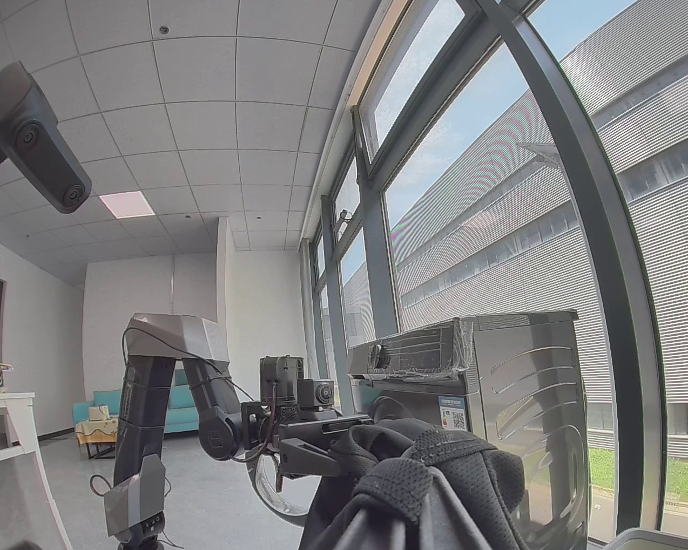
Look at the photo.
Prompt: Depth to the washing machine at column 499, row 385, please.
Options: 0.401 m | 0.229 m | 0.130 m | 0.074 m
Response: 0.401 m

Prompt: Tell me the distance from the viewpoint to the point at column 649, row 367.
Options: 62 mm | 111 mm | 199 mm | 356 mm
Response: 356 mm

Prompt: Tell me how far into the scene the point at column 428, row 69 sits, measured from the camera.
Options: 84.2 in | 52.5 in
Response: 52.5 in

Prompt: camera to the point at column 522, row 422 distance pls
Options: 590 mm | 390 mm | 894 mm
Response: 390 mm

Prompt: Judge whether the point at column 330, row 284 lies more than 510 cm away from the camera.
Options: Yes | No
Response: No

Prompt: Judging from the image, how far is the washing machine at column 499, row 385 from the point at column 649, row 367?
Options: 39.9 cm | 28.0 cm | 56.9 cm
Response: 39.9 cm

